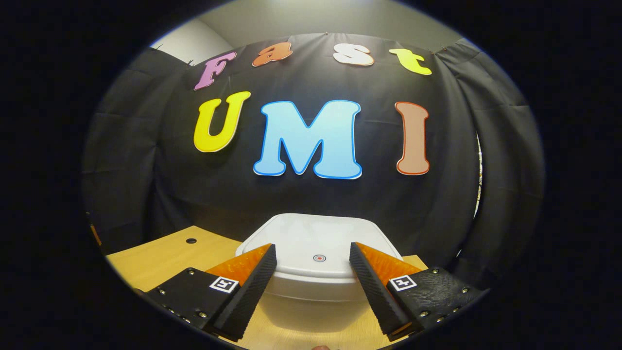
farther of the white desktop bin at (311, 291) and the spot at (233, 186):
the spot at (233, 186)
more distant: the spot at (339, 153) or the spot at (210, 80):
the spot at (210, 80)
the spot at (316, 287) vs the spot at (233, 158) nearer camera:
the spot at (316, 287)
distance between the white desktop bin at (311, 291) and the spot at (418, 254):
0.642 metres
